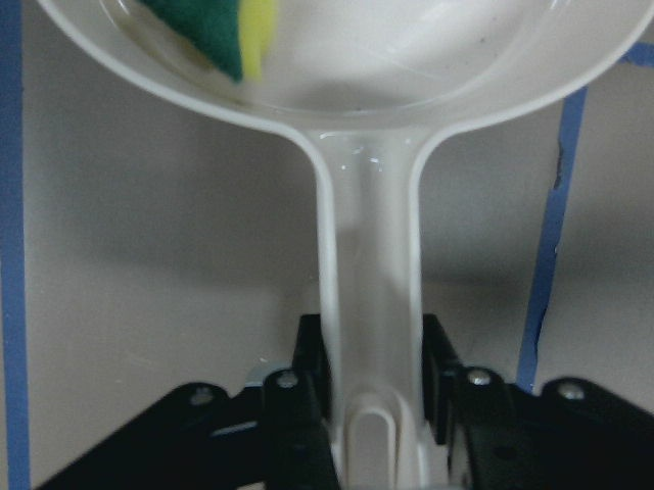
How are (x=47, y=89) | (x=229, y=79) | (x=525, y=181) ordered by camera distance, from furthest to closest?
(x=525, y=181) → (x=47, y=89) → (x=229, y=79)

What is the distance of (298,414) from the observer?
3.76 inches

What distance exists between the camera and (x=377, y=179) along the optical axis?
0.475 ft

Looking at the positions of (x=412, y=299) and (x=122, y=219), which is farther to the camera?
(x=122, y=219)

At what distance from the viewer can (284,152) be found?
21.1 centimetres

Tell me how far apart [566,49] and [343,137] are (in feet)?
0.27

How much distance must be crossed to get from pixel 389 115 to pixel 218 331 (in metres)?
0.12

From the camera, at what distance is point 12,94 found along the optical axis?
197 mm

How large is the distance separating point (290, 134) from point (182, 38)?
6.5 cm

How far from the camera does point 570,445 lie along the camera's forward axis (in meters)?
0.10

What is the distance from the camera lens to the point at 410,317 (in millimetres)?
140

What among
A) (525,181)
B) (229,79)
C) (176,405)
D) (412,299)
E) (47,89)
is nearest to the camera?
(176,405)

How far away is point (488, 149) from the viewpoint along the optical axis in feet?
0.72

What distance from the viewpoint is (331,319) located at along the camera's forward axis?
14.0 cm

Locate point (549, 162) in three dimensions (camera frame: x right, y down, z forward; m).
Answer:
(0.103, -0.039, 0.224)

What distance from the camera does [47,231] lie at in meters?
0.20

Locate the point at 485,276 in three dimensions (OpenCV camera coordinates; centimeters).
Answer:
(7.4, 1.5, 22.6)

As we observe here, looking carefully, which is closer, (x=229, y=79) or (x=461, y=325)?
(x=229, y=79)

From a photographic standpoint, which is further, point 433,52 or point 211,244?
point 211,244

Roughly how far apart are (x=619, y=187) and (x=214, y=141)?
0.634 ft

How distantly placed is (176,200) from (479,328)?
0.15 metres

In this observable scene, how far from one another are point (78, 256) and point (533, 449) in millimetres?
194

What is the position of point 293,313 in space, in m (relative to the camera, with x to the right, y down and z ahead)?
(-0.017, 0.032, 0.218)
